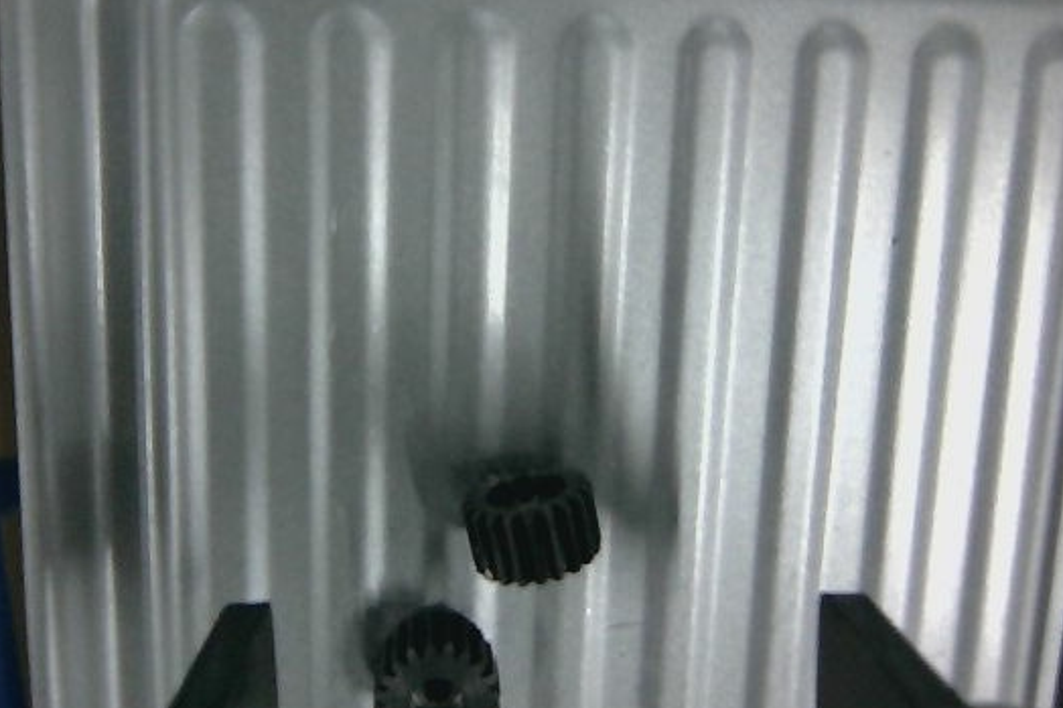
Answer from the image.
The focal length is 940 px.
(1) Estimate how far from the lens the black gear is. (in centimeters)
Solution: It's roughly 15.4 cm from the lens.
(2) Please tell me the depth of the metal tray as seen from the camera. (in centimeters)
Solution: The metal tray sits about 17.0 cm away.
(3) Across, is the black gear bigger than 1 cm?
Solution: yep
